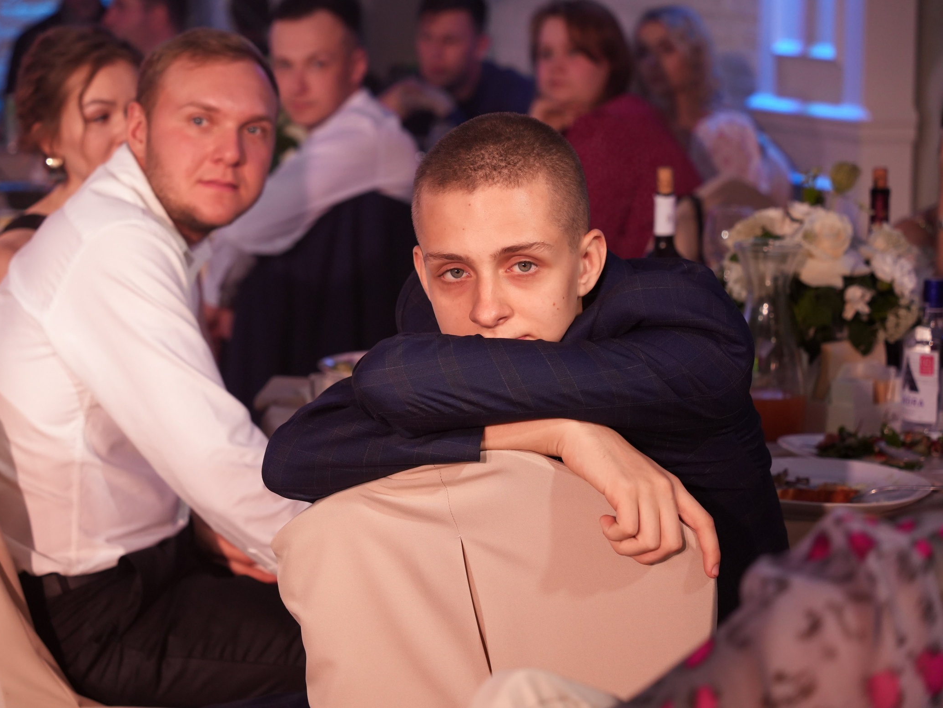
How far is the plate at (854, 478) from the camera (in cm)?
310.6
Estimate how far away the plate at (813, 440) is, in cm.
337.2
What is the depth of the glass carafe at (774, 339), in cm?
354.7
